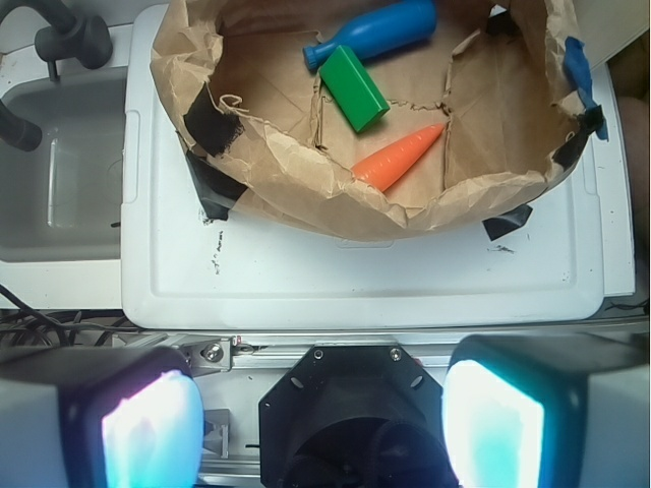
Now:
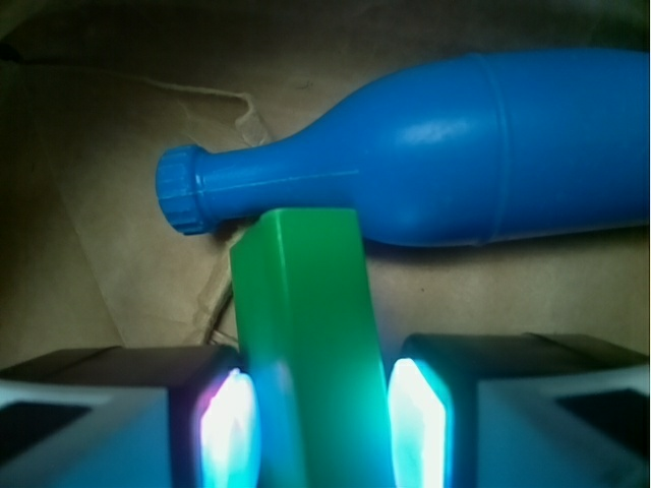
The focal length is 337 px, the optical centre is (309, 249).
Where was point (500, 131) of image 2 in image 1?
[373, 26]
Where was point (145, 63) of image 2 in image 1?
[276, 31]
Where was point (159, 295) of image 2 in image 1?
[301, 90]
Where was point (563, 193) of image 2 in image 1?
[388, 36]
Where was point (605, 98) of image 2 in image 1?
[391, 15]
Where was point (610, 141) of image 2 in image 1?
[394, 23]
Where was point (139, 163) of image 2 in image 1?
[284, 59]
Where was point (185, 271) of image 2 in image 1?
[306, 83]
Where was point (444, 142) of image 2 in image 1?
[363, 31]
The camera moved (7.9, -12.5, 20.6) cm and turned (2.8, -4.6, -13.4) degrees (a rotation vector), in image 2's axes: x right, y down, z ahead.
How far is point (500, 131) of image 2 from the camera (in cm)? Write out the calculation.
In image 1: (373, 26)
Lens distortion: too large to triangulate
Depth ≈ 4.6 cm
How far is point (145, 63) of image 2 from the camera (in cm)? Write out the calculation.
In image 1: (276, 31)
Lens distortion: too large to triangulate
Depth ≈ 8.3 cm
